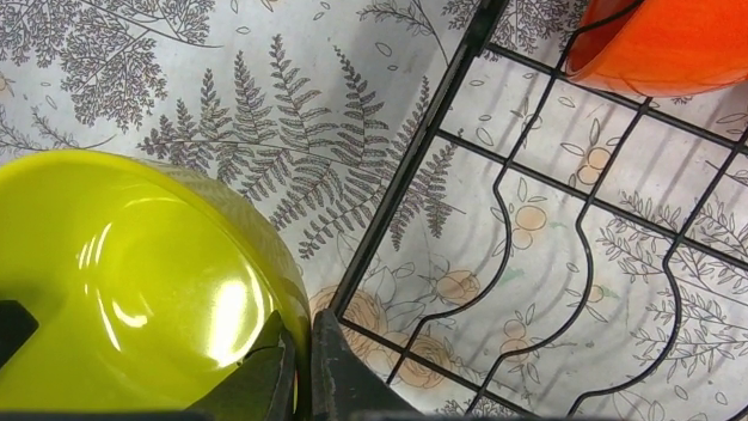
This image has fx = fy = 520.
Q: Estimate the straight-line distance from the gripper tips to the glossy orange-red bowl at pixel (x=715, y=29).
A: about 12.7 cm
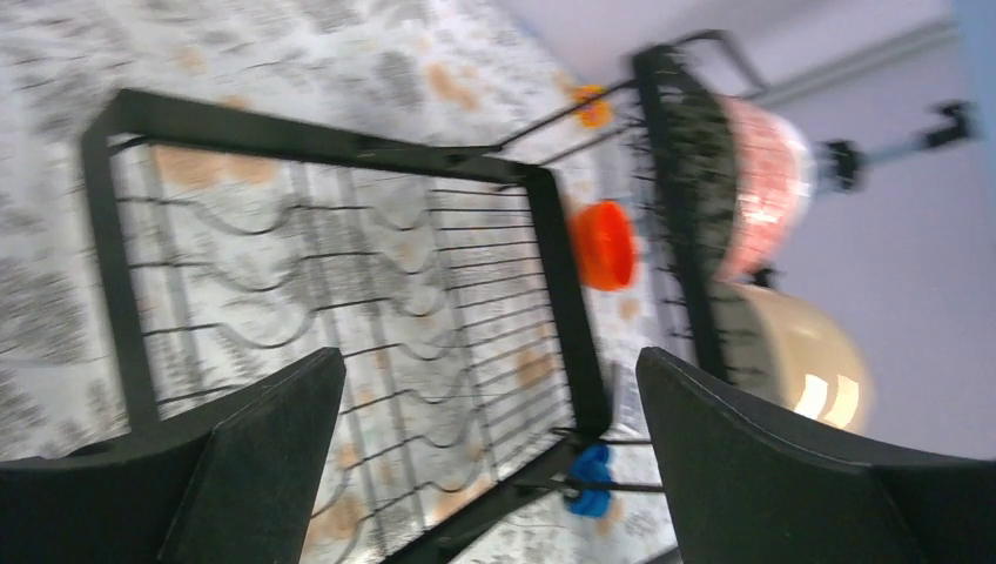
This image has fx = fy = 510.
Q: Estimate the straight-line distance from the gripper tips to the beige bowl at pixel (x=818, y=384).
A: about 19.5 cm
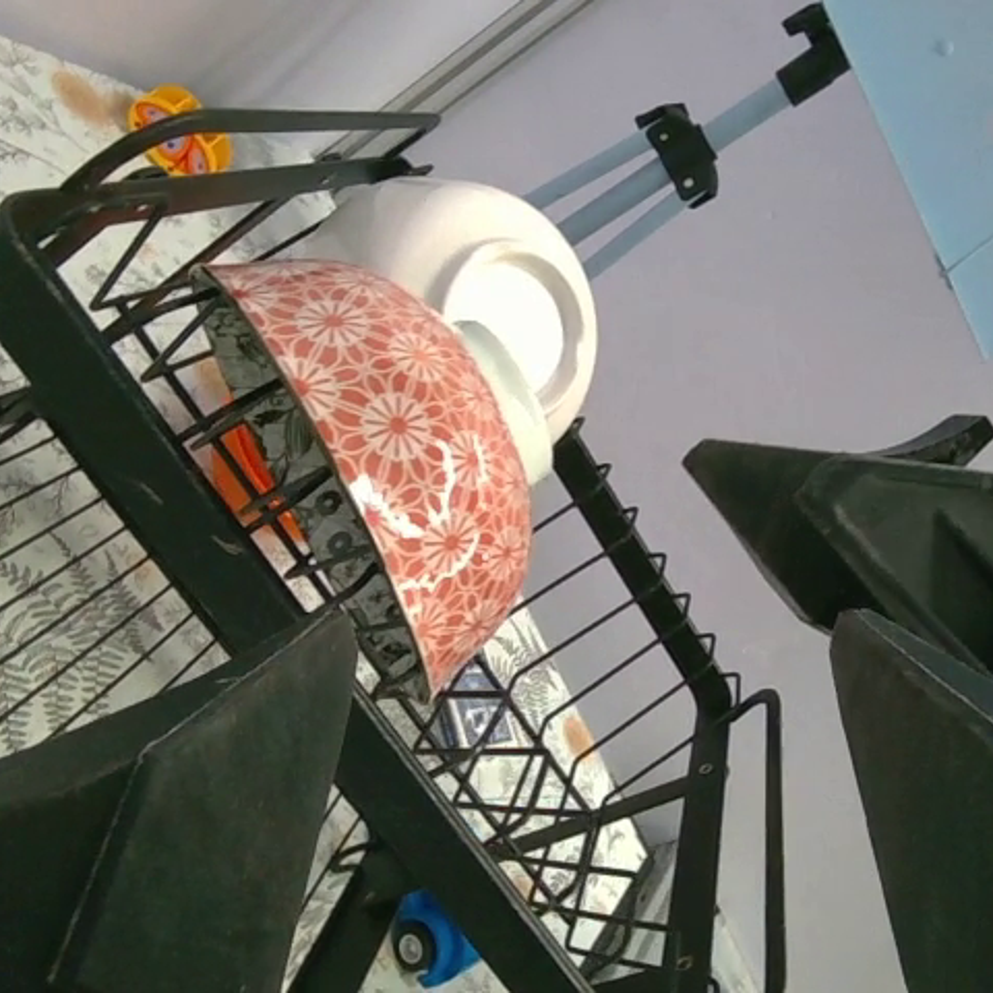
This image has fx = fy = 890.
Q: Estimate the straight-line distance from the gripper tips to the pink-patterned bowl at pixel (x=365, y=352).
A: about 7.3 cm
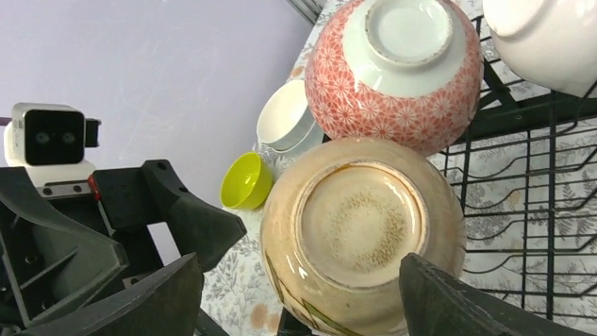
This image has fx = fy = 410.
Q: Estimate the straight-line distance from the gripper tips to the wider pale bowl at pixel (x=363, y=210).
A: about 5.1 cm
